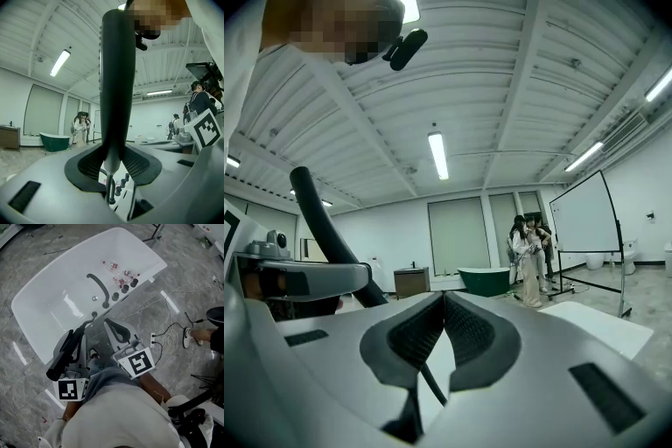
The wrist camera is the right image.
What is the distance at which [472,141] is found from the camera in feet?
10.622

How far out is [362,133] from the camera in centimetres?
221.2

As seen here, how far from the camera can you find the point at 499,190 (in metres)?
5.411

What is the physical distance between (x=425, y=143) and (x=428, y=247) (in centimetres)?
364.0

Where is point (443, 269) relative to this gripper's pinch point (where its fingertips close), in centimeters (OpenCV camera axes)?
(-16.9, 174.6, 489.4)

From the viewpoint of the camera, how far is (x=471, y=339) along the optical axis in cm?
6.5

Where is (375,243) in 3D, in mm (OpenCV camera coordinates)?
(-3068, 844, 5144)

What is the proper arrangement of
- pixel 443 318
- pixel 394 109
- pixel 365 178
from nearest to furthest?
1. pixel 443 318
2. pixel 394 109
3. pixel 365 178

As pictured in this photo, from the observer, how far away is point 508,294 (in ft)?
11.913

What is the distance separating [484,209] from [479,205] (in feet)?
0.878

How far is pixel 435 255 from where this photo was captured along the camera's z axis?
5.107 meters

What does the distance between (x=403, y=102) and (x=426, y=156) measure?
1.705 metres

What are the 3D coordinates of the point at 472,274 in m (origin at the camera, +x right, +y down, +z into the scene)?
(0.793, 1.587, 3.994)

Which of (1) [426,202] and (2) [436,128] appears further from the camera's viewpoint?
(1) [426,202]

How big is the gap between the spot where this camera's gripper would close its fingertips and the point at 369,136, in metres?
3.463

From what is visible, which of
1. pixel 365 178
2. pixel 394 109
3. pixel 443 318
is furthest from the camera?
pixel 365 178

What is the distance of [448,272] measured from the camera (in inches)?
195.92

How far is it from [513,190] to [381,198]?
18.846ft

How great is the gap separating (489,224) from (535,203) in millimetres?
2359

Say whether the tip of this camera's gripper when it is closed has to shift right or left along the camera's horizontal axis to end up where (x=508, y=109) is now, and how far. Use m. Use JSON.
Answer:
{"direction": "right", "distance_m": 1.285}

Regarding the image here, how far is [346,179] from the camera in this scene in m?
3.796

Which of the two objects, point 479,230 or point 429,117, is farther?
point 479,230

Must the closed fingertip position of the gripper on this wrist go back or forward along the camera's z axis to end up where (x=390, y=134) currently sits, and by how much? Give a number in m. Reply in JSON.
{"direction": "forward", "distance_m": 2.558}

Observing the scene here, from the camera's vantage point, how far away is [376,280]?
4.847 metres

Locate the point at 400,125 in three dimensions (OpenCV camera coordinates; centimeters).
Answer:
(-106.7, -225.4, 249.3)

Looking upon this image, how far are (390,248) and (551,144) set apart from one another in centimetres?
688.8

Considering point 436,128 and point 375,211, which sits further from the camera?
point 375,211
